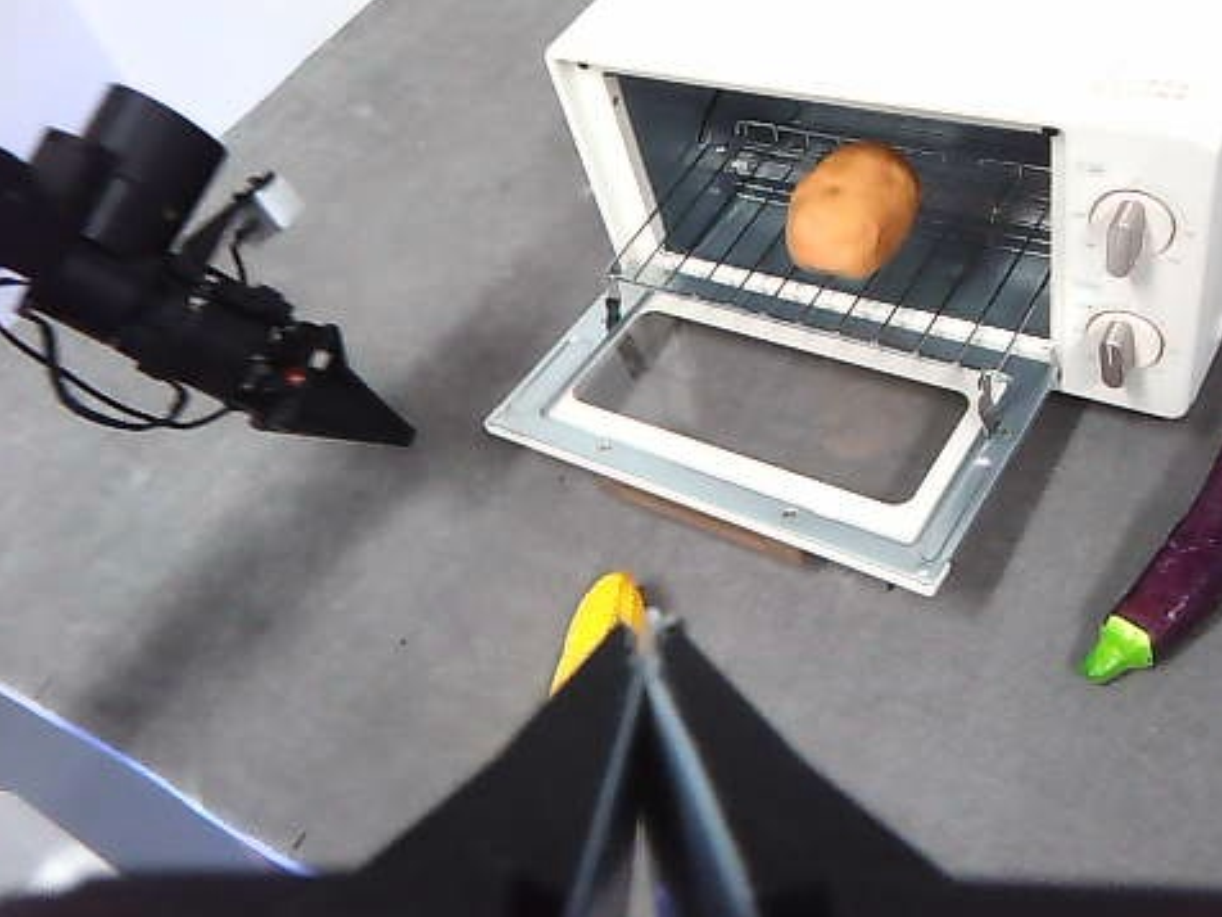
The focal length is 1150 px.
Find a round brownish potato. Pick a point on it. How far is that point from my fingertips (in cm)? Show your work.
Where the fingertips would meet: at (653, 648), depth ≈ 13.4 cm
Round brownish potato: at (853, 209), depth ≈ 60.8 cm
Ahead = object depth - fingertip depth = 60.8 - 13.4 = 47.4 cm
Right of the fingertips ≈ 10.4 cm
Down from the fingertips ≈ -13.9 cm
Straight-line distance = sqrt(ahead^2 + right^2 + down^2) = sqrt(47.4^2 + 10.4^2 + (-13.9)^2) = 50.5 cm
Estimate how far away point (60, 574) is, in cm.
75.6
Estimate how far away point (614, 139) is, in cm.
68.2
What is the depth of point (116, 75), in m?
1.643
